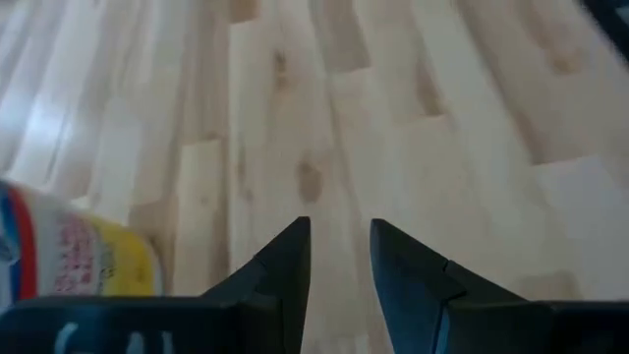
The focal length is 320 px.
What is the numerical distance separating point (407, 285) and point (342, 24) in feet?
1.106

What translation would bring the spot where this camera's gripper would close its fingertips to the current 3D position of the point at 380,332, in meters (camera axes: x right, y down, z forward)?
(0.033, 0.083, 0.103)

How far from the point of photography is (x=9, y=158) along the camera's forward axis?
33.6 centimetres

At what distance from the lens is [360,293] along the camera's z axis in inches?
8.85

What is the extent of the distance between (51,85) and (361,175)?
39.0 cm

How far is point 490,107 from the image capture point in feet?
0.897

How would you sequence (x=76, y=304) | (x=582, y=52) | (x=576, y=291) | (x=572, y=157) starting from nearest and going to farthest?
1. (x=76, y=304)
2. (x=576, y=291)
3. (x=572, y=157)
4. (x=582, y=52)

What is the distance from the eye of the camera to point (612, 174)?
23.3 cm

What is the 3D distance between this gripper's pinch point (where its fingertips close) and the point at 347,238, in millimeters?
136

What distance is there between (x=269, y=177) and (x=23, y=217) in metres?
0.161

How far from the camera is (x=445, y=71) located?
29.9 cm

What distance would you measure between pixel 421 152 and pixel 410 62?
103 mm

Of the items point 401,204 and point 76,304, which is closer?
point 76,304

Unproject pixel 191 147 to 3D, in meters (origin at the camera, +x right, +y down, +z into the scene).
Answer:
(-0.120, -0.031, 0.303)

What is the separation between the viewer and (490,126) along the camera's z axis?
0.265 meters

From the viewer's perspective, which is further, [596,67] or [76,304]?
[596,67]

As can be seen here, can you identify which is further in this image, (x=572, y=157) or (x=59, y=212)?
(x=572, y=157)

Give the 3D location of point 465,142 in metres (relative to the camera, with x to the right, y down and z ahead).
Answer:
(0.123, -0.032, 0.262)

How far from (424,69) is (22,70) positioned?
49.0 cm

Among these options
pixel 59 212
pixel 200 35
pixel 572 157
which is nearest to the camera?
pixel 59 212

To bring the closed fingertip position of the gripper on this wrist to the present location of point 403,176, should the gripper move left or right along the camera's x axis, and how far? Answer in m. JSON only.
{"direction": "right", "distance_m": 0.060}

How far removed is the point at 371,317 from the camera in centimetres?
21.7

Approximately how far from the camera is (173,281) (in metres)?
0.248

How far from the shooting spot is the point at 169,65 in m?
0.360

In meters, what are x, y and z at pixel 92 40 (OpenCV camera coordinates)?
(-0.289, -0.180, 0.406)

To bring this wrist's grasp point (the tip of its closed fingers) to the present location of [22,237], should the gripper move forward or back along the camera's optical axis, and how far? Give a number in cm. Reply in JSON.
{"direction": "forward", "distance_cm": 3.7}

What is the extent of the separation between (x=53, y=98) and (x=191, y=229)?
264 millimetres
